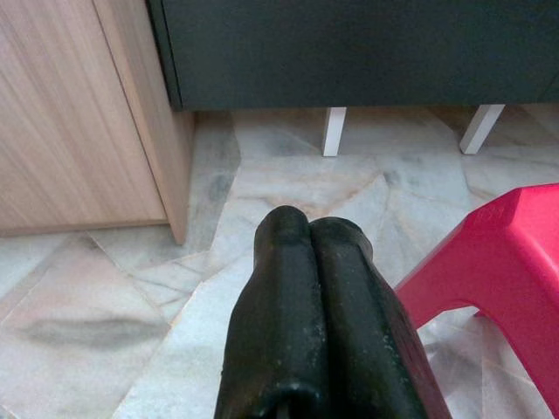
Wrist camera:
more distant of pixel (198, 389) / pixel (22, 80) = Pixel (198, 389).
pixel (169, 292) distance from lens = 67.7 centimeters.
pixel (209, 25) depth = 56.5 centimeters.
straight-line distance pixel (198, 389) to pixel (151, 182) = 34.9 centimeters.
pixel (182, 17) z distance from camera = 54.9 centimeters.
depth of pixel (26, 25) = 38.5 centimeters.
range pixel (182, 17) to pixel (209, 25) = 4.1 centimeters.
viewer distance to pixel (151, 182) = 59.0 centimeters.
